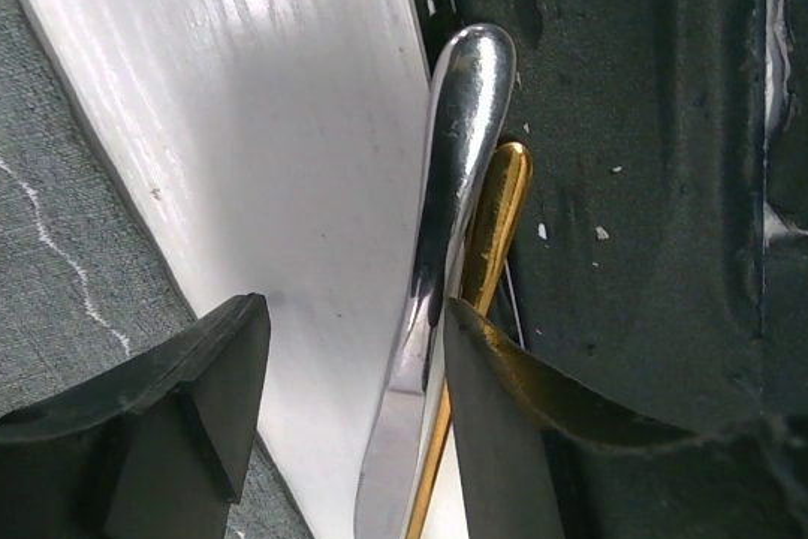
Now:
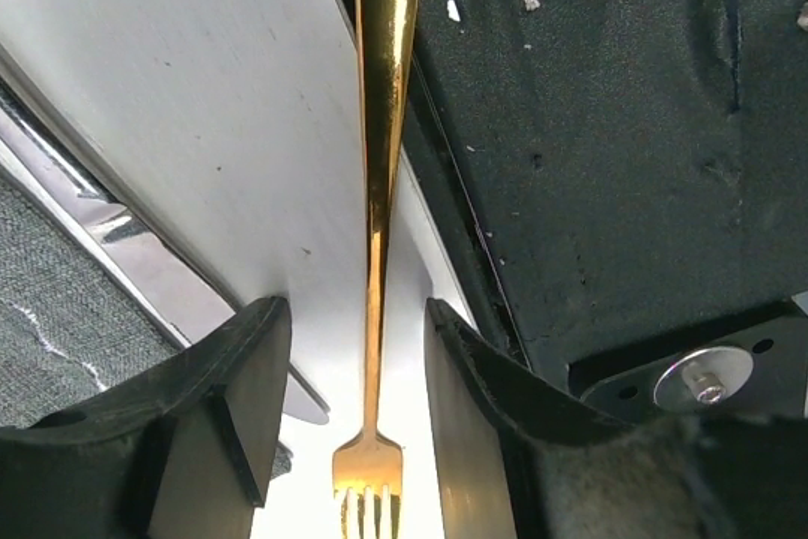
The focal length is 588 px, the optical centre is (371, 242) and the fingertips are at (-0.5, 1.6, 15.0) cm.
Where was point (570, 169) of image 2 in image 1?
[618, 361]
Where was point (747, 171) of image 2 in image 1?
[768, 387]
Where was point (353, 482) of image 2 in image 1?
out of view
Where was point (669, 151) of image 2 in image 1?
[702, 361]
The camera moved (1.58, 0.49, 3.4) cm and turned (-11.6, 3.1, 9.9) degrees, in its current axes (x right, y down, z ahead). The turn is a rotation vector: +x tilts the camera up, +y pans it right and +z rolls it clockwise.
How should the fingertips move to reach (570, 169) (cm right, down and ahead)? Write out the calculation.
Match in image 1: (618, 361)
Lens distortion: small
Without the rotation = (618, 361) rotated by (11.6, -3.1, -9.9) degrees = (585, 200)
Parallax in y = 200 - 169 = 31 px
Pixels from centre = 200 - 242 = -42 px
Depth = (focal length * move down - pixels from centre * move ahead) / parallax = (588 * 0.49 - (-42) * 3.4) / 31 = (288.12 - (-142.8)) / 31 = 430.92 / 31 = 13.9 cm
Right of the camera = (x - centre x) * depth / focal length = (570 - 371) * 13.9 / 588 = 4.7 cm
Down from the camera = (y - centre y) * depth / focal length = (169 - 242) * 13.9 / 588 = -1.7 cm
From the fingertips = (right, down, depth) - fingertips = (4.7, -1.7, 13.9) - (-0.5, 1.6, 15.0) = (5.2, -3.3, -1.1) cm
Between the fingers? no
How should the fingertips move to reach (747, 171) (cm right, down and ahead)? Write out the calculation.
Match in image 1: (768, 387)
Lens distortion: small, but there's too little parallax to triangulate reliably
Depth by eye ~ 13.8 cm
Right of the camera = (x - centre x) * depth / focal length = (747 - 371) * 13.8 / 588 = 8.8 cm
Down from the camera = (y - centre y) * depth / focal length = (171 - 242) * 13.8 / 588 = -1.7 cm
From the fingertips = (right, down, depth) - fingertips = (8.8, -1.7, 13.8) - (-0.5, 1.6, 15.0) = (9.3, -3.3, -1.2) cm
Between the fingers? no
